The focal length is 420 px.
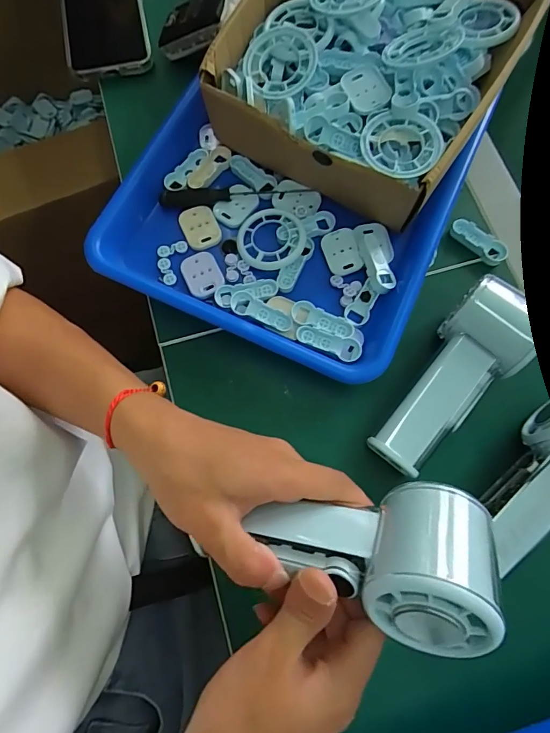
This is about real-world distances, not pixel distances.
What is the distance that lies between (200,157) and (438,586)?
369mm

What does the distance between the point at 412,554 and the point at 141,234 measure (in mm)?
313

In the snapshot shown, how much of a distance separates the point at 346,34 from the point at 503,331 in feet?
0.850

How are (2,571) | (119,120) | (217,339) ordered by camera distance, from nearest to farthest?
(2,571), (217,339), (119,120)

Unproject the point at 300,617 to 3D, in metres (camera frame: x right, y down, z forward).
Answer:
(0.012, 0.117, 0.196)

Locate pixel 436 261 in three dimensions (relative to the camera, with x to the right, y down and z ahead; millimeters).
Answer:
(134, -87, 351)

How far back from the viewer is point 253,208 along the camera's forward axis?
36.3cm

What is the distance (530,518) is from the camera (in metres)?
0.267

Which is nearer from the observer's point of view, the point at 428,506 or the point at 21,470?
the point at 428,506

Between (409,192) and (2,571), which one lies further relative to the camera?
(409,192)

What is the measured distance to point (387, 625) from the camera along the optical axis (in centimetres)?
19.6

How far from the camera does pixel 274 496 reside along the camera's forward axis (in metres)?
0.220

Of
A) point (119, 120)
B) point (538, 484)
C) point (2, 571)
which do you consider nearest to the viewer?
point (2, 571)

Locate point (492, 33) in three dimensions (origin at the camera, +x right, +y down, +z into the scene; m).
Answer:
(0.165, -0.253, 0.319)

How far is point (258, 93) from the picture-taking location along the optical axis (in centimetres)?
32.8

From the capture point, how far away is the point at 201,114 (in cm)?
37.9

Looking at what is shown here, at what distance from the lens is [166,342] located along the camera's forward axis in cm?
33.8

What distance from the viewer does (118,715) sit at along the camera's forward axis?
1.084 feet

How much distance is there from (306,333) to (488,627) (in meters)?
0.212

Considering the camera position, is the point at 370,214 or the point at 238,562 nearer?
the point at 238,562

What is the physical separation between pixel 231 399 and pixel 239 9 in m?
0.297

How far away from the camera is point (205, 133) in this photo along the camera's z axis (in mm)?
389

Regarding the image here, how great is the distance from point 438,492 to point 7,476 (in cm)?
24.7
